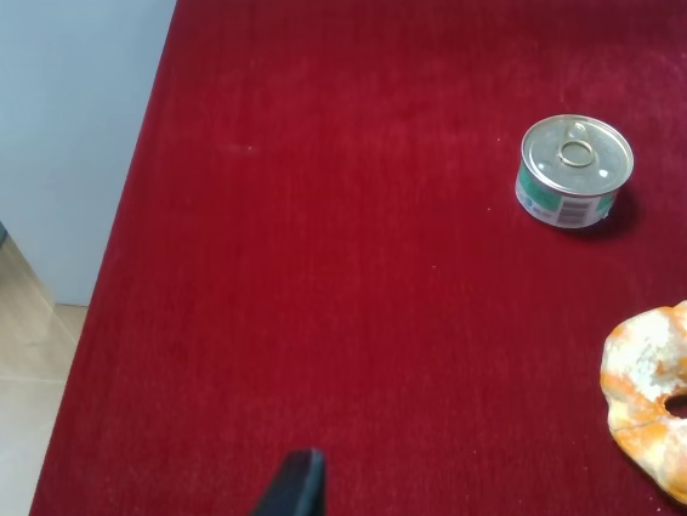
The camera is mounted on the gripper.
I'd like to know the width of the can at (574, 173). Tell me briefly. Maybe 59 mm.
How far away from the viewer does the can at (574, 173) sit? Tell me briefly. About 432 mm.
